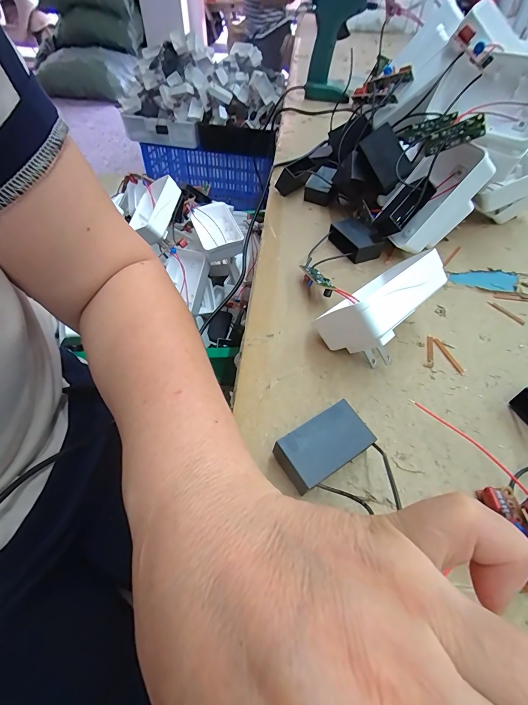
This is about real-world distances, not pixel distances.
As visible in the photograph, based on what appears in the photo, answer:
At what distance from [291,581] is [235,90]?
1.674m

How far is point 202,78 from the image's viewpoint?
1.353 metres

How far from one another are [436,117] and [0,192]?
0.326 metres

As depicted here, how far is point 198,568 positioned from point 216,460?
1.49 inches

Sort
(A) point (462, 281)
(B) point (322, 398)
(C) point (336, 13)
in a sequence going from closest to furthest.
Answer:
1. (B) point (322, 398)
2. (A) point (462, 281)
3. (C) point (336, 13)

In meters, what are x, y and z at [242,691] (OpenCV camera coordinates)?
(-0.005, 0.073, 0.071)

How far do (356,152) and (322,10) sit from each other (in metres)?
0.498

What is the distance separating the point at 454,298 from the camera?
0.924 ft

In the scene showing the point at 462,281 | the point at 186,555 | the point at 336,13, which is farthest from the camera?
the point at 336,13

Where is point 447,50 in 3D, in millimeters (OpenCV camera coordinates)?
(165, -270, 296)

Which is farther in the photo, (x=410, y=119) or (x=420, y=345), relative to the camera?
(x=410, y=119)

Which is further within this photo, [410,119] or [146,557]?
[410,119]

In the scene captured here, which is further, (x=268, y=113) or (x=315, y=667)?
(x=268, y=113)

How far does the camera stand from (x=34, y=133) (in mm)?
165

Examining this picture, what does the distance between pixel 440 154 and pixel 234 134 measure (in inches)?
54.36

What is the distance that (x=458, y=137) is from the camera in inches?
10.33

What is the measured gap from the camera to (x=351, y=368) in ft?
0.753

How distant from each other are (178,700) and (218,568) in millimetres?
27

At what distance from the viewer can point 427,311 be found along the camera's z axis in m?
0.269

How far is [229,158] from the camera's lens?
1.486 meters

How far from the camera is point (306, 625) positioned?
3.05 inches

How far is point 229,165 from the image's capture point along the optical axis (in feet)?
4.986

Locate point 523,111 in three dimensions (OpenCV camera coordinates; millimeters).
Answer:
(211, -196, 270)
